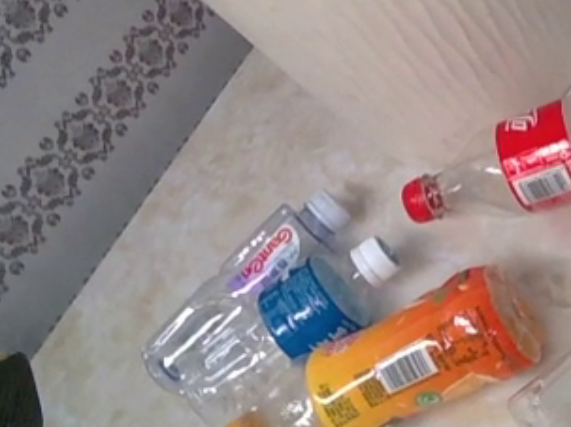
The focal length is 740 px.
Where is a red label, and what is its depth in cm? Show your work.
Pixel: (539, 164)
Edges: (526, 115), (562, 204)
Apparent span = sqrt((562 - 526)**2 + (204 - 115)**2) = 96 px
Real span ~ 5.9 cm
Depth = focal length * real span / apparent span = 740 * 5.9 / 96 = 45.5 cm
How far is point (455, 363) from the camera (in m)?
0.40
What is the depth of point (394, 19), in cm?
43.9
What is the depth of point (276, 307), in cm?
47.7
